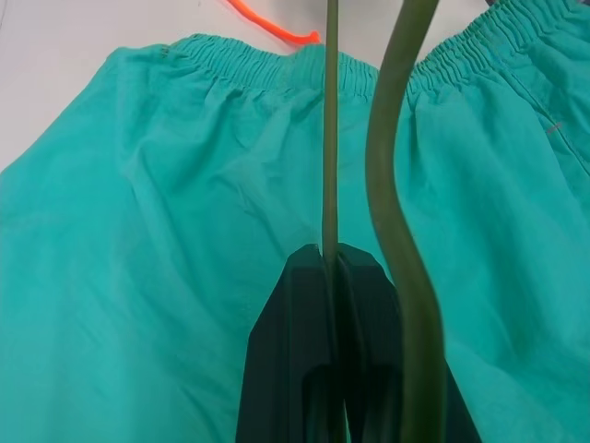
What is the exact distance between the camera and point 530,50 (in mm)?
182

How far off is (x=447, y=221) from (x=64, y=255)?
0.192 m

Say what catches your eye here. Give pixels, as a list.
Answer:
- hanger wire [381,185]

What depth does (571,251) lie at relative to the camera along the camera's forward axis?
14.9 cm

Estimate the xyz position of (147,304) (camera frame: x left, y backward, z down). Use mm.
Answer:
(69, -170, 37)

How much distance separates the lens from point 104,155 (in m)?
0.198

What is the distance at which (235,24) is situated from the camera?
10.97 inches

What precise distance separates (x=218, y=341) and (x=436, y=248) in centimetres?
10.6

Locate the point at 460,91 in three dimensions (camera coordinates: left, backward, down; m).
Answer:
(-0.088, -0.191, -0.071)

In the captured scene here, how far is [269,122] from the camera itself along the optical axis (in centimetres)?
19.0

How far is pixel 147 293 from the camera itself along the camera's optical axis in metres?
0.172

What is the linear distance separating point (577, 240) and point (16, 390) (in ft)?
0.842

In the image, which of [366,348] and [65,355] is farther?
[65,355]

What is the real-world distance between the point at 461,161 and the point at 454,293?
2.48 inches

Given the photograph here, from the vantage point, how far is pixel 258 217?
0.172 metres

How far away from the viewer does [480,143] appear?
0.565 ft

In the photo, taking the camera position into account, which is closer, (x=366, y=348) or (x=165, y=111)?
(x=366, y=348)
